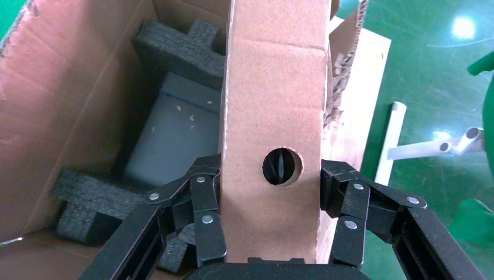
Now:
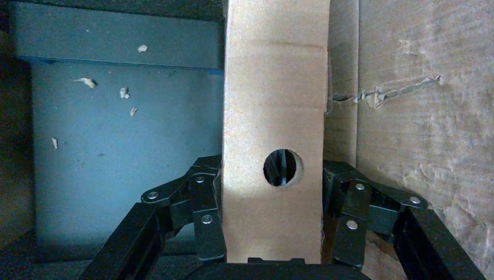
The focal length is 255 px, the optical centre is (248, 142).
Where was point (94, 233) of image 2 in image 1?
[151, 173]
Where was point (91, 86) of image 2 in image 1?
[179, 109]
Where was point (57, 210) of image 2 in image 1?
[141, 156]
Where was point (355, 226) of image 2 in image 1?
on the gripper
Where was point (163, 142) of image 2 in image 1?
[199, 143]
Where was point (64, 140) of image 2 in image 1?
[158, 127]
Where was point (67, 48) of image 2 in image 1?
[178, 92]
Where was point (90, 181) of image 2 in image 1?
[161, 149]
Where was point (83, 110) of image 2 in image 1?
[171, 118]
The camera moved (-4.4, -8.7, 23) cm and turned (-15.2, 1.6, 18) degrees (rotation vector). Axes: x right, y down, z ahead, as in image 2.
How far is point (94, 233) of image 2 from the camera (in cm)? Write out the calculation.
Match in image 1: (151, 173)
Lens distortion: small
Corrected for the turn = (151, 173) rotated by (15.2, -1.6, -18) degrees = (148, 136)
Parallax in y = 136 - 233 = -97 px
Pixels from centre = 136 - 142 = -6 px
Depth = (focal length · move down - pixels from centre · move ahead) / parallax = (255 · (-8.7) - (-6) · 23) / (-97) = (-2218.5 - (-138)) / (-97) = -2080.5 / (-97) = 21.4 cm
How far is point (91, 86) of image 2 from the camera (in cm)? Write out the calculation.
Match in image 1: (179, 109)
Lens distortion: small
Corrected for the turn = (179, 109) rotated by (15.2, -1.6, -18) degrees = (149, 63)
Parallax in x = 149 - 91 = 58 px
Pixels from centre = 149 - 248 = -99 px
Depth = (focal length · move right - pixels from centre · move ahead) / parallax = (255 · (-4.4) - (-99) · 23) / 58 = (-1122 - (-2277)) / 58 = 1155 / 58 = 19.9 cm
